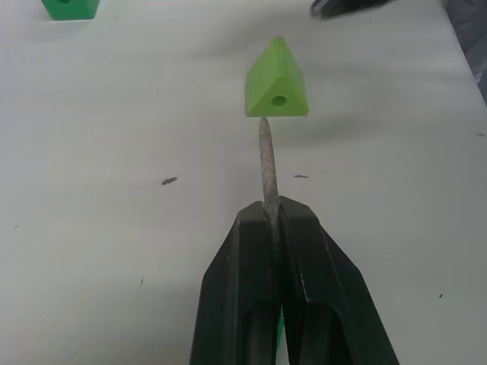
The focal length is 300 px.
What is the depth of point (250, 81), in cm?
17.0
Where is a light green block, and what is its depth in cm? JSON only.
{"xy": [275, 85], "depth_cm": 14.5}
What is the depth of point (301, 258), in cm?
6.5
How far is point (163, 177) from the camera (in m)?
0.146
